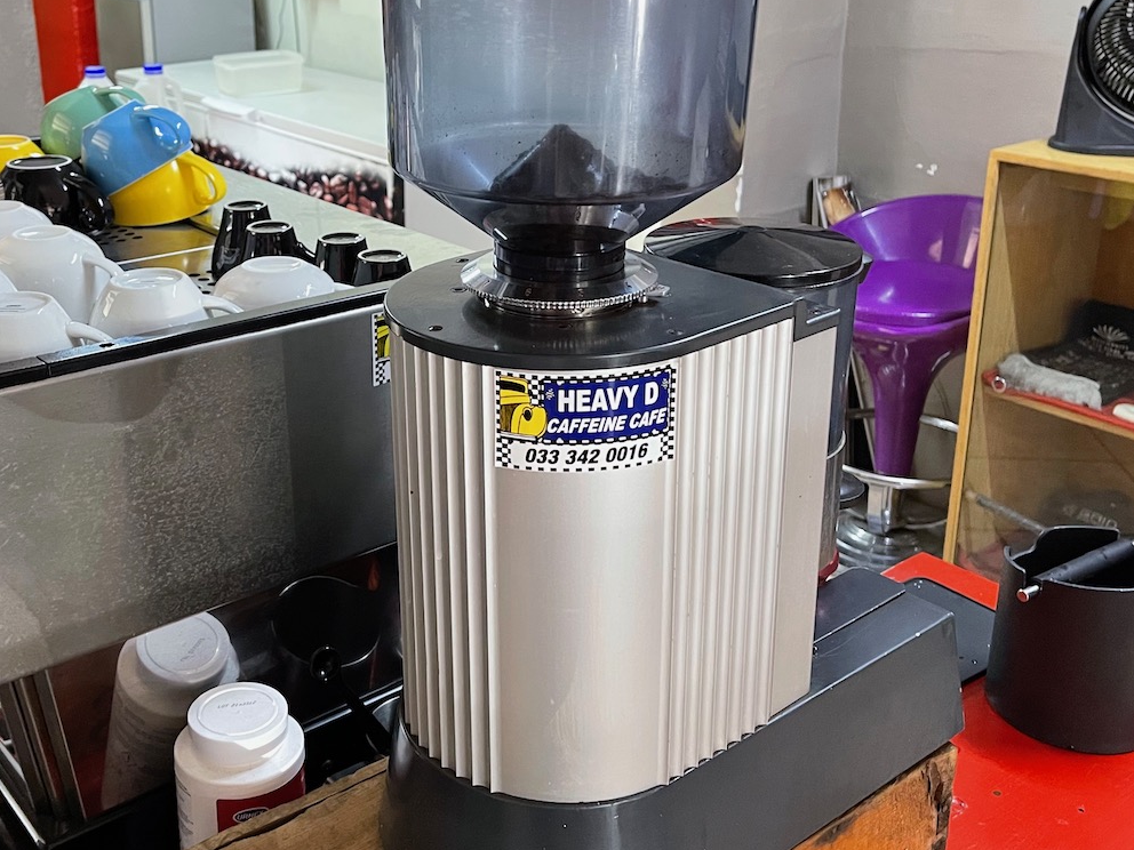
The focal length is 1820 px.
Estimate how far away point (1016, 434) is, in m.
2.46
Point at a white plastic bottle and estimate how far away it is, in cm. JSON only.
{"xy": [160, 699], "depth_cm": 126.9}
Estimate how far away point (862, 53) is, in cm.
283.5
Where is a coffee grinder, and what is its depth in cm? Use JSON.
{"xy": [589, 401], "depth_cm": 97.5}
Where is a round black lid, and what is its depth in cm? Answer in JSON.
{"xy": [763, 253], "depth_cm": 110.1}
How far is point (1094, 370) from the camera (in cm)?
237.5
